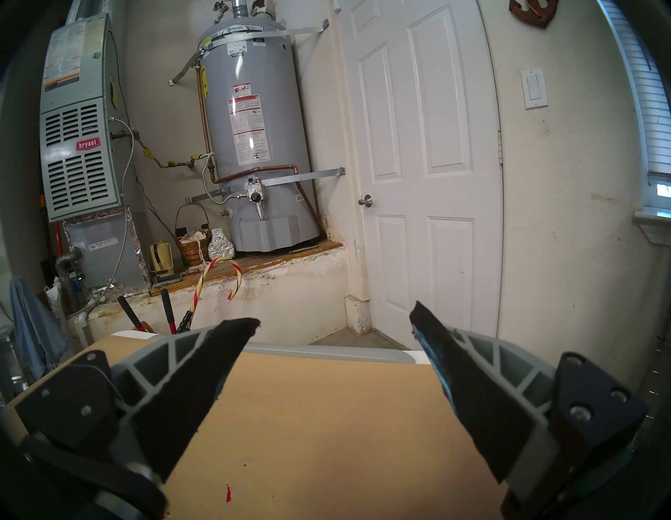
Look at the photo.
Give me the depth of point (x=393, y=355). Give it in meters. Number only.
0.296
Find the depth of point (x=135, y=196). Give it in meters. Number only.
1.409
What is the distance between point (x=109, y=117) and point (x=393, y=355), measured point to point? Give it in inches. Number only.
58.2
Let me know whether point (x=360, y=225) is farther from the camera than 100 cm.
Yep.
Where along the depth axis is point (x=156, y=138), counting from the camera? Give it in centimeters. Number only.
162.2
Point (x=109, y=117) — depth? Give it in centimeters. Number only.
95.4
